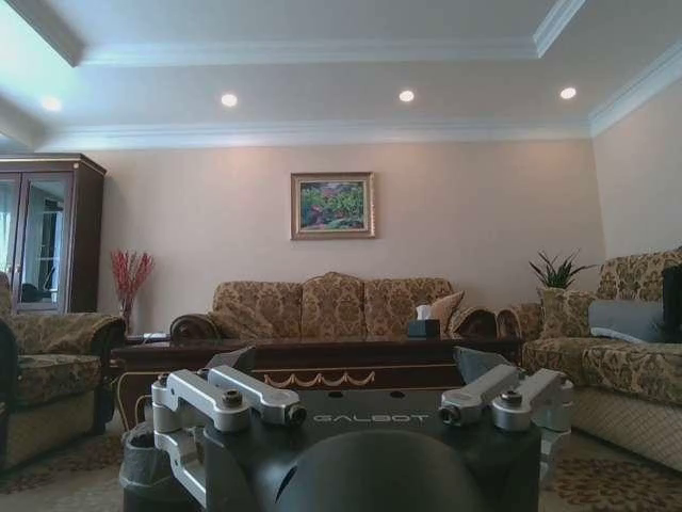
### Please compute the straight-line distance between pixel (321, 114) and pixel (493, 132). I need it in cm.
About 169.1 cm

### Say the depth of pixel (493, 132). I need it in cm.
About 404.3 cm

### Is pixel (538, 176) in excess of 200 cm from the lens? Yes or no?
Yes

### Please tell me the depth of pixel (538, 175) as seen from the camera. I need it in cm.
About 398.5 cm

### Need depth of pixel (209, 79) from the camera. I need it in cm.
About 328.7 cm

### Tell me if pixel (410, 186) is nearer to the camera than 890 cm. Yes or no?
Yes

